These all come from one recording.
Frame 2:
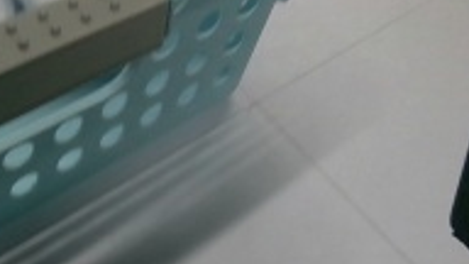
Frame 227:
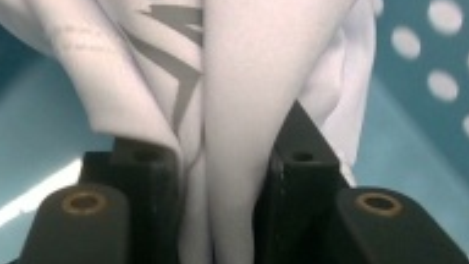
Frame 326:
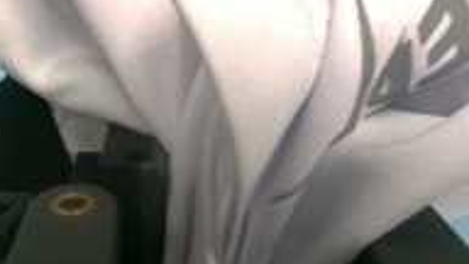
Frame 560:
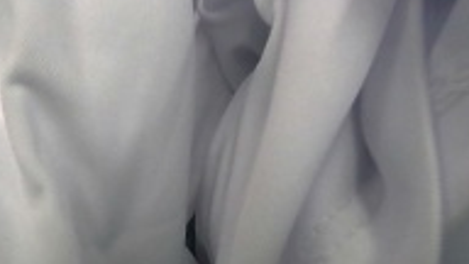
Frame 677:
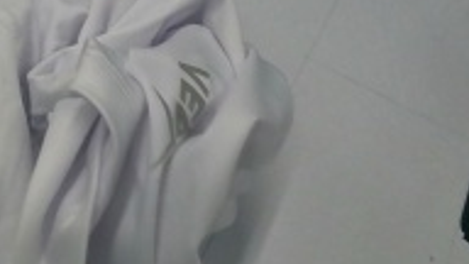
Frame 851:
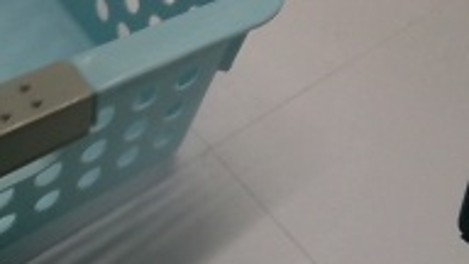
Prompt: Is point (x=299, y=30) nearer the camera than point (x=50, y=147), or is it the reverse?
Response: Point (x=50, y=147).

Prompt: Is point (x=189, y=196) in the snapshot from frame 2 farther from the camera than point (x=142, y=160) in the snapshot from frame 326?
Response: Yes.

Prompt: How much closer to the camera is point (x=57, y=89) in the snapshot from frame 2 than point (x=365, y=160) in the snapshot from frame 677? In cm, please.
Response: 15.3cm.

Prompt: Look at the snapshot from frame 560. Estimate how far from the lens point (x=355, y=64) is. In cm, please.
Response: 6.3cm.

